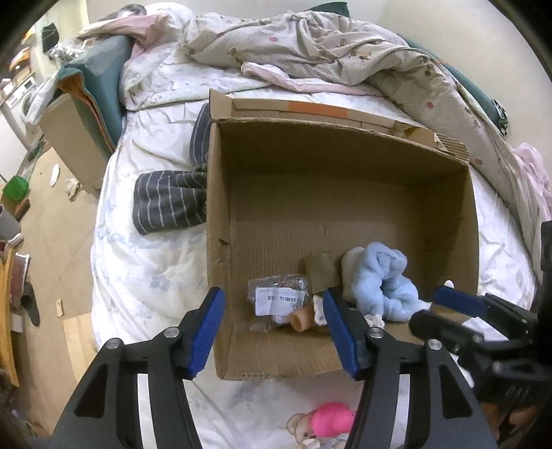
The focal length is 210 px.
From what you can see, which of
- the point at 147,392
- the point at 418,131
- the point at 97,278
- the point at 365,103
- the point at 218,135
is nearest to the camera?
the point at 218,135

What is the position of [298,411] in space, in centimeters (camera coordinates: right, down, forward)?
(2.9, 19.9, 17.7)

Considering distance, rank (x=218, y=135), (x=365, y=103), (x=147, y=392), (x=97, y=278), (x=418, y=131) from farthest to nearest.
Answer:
1. (x=365, y=103)
2. (x=418, y=131)
3. (x=97, y=278)
4. (x=147, y=392)
5. (x=218, y=135)

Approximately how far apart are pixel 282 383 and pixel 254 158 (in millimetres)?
238

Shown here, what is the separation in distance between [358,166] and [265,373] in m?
0.218

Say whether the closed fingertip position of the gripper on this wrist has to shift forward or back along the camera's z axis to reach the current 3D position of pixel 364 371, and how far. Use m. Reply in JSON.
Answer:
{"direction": "back", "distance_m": 0.070}

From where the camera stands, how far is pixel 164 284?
0.740 ft

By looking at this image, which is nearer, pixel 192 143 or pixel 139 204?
pixel 139 204

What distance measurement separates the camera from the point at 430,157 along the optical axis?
170 mm

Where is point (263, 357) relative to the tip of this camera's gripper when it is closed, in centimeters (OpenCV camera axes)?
(-0.8, 6.5, 2.3)

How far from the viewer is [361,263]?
0.657 feet

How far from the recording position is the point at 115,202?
0.873 feet

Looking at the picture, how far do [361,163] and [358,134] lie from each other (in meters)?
0.063

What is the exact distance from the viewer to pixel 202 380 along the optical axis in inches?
7.19

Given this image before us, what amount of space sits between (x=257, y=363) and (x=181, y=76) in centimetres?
72.7

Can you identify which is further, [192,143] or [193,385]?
[192,143]

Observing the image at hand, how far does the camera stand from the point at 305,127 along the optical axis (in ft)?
0.475

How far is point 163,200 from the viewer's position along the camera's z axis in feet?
0.817

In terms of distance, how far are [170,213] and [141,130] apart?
0.875 feet

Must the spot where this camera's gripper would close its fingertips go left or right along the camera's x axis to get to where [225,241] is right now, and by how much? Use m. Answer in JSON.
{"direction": "left", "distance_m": 0.043}

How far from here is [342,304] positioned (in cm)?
10.0

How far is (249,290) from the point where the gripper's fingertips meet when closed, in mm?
86

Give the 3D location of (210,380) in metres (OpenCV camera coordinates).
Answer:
(-0.069, 0.157, 0.184)

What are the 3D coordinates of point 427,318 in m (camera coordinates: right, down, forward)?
(0.096, 0.052, 0.100)

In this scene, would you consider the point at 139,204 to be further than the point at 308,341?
Yes

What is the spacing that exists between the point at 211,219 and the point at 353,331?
0.102m

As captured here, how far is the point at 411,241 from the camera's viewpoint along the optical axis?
25.7 cm
